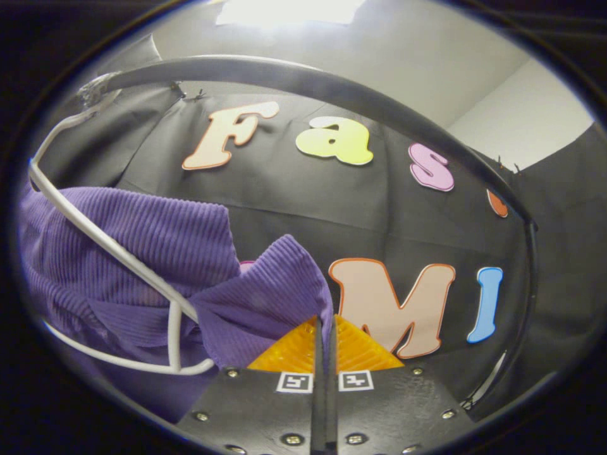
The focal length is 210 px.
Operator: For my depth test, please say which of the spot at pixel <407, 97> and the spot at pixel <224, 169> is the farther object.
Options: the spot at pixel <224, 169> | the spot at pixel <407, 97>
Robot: the spot at pixel <407, 97>
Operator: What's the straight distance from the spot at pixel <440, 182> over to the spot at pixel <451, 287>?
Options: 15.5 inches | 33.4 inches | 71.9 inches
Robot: 15.5 inches
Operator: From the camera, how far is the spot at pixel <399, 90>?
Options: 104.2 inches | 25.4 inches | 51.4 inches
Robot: 51.4 inches
